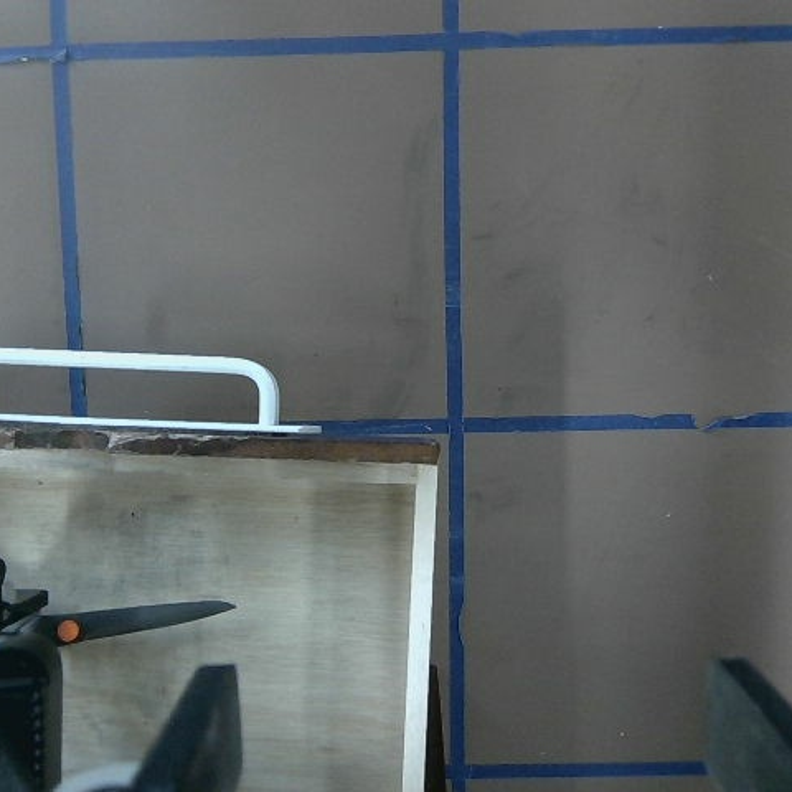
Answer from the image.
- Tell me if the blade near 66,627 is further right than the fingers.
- no
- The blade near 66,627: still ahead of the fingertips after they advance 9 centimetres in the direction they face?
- yes
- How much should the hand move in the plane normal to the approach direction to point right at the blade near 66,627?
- 17.4 centimetres to the left and 6.9 centimetres down
